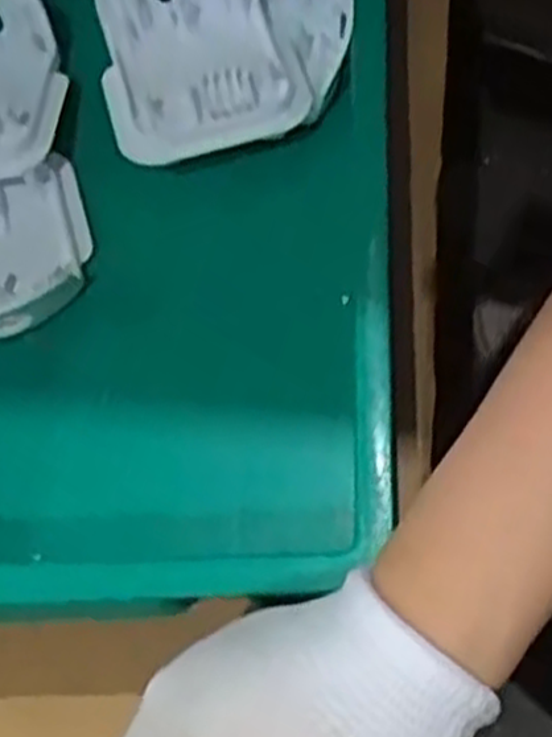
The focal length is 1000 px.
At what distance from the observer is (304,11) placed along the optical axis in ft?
1.621

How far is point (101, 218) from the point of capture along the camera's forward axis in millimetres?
480

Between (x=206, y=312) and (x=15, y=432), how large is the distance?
0.098 m

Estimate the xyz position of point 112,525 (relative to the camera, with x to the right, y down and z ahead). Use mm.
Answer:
(-68, 67, 430)

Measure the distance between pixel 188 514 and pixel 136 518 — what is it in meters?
0.022

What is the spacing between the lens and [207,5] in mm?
488

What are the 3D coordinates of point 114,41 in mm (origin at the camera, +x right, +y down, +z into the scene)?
(-72, -147, 481)

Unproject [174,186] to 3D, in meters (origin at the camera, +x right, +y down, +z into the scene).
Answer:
(-0.045, -0.081, 0.472)

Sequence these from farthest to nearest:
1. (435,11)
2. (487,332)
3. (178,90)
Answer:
(487,332) > (435,11) > (178,90)

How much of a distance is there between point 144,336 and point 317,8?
177 mm

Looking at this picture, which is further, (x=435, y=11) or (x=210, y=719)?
(x=435, y=11)

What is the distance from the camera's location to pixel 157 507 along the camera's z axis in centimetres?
43.0

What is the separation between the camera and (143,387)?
1.459 ft

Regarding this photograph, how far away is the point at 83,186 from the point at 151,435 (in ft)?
0.418

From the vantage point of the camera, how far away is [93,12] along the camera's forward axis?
1.614 feet

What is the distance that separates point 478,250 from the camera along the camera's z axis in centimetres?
89.7

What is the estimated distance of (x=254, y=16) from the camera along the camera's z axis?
0.485 meters

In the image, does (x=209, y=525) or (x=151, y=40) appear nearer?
(x=209, y=525)

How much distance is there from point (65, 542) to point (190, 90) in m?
0.208

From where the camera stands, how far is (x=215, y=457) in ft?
1.413

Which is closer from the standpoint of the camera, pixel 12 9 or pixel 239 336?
pixel 239 336

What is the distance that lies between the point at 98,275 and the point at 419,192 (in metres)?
0.156

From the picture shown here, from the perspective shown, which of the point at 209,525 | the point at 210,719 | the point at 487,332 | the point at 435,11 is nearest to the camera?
the point at 210,719
